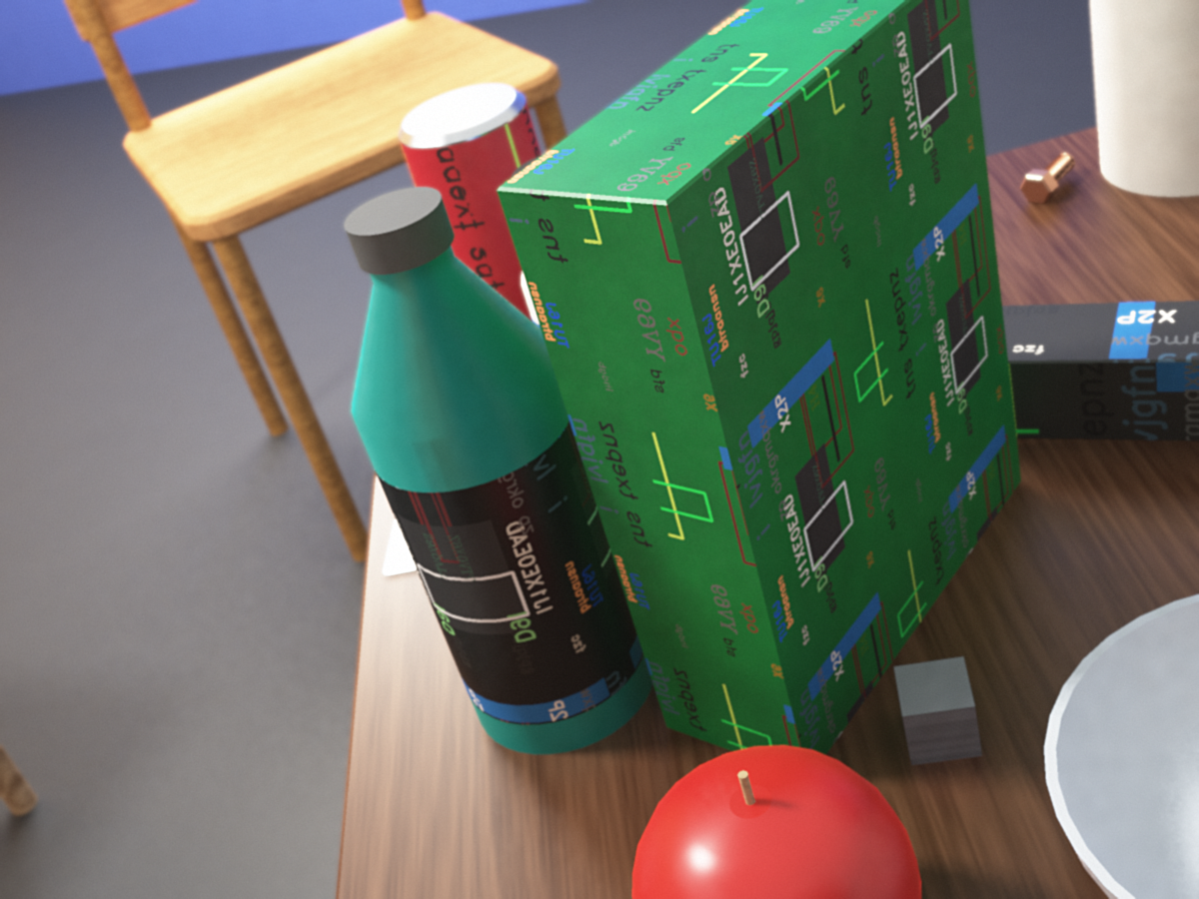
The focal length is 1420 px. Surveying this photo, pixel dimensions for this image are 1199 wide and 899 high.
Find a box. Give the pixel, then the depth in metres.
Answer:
[780,351], 0.397 metres

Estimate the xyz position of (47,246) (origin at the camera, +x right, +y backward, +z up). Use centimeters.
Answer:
(-112.1, -287.7, 41.3)

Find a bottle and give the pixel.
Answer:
[490,487]

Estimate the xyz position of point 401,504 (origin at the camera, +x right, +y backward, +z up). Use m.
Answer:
(-0.062, -0.446, -0.017)

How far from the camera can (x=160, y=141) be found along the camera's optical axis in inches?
66.42

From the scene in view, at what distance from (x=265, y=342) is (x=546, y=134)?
1.259ft

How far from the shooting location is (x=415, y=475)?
432 mm

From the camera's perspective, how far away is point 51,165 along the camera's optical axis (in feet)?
10.938

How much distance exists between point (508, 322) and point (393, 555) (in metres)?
0.213

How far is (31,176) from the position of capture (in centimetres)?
330.2

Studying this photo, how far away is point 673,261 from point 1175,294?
366mm

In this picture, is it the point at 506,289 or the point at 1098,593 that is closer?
the point at 1098,593

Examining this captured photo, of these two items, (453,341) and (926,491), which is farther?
(926,491)

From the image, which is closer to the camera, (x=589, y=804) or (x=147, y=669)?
(x=589, y=804)

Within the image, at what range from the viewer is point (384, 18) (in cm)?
351.6

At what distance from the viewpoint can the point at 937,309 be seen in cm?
46.9

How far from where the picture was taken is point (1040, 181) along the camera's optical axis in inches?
28.37

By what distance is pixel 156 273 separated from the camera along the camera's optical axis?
260.7cm

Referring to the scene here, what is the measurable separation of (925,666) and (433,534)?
0.163 metres
